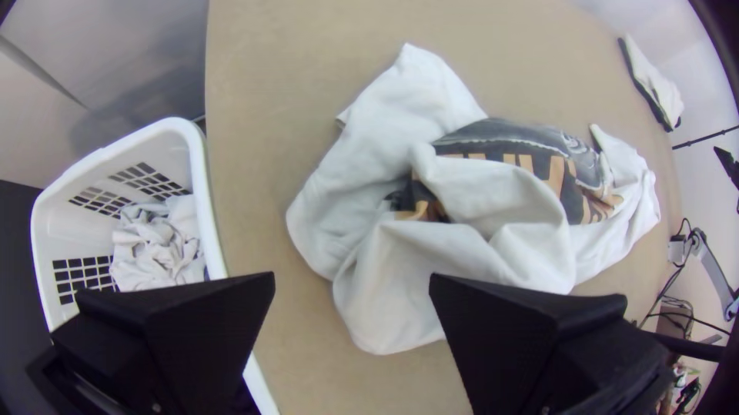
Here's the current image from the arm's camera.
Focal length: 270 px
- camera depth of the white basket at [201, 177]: 22.2 cm.
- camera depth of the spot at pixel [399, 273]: 16.2 cm.
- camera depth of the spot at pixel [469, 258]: 14.0 cm.
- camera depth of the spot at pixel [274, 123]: 23.2 cm.
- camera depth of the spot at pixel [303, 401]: 21.2 cm.
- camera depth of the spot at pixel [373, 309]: 17.1 cm.
